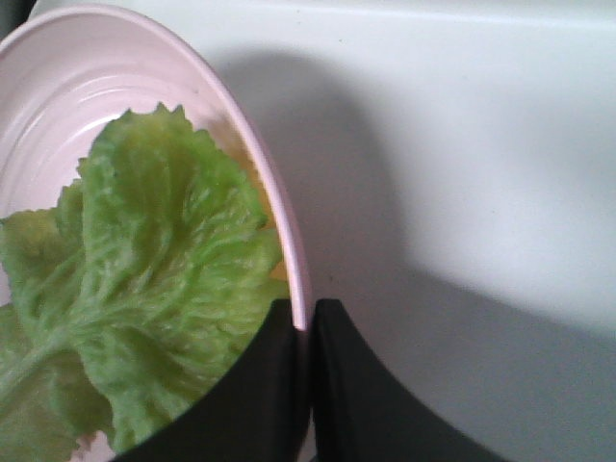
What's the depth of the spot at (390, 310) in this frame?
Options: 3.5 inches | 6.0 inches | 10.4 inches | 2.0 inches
6.0 inches

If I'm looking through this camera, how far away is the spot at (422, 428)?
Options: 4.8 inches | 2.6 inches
2.6 inches

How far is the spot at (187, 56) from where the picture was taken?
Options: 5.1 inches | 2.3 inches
5.1 inches

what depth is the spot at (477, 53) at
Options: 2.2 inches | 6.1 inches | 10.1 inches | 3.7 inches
6.1 inches

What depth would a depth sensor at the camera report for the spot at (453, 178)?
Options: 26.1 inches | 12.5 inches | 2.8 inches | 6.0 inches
6.0 inches

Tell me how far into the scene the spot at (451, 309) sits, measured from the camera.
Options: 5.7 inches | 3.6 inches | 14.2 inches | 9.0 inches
5.7 inches

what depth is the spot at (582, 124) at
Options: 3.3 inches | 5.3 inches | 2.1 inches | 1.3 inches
5.3 inches

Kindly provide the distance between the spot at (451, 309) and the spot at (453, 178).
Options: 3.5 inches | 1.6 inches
1.6 inches

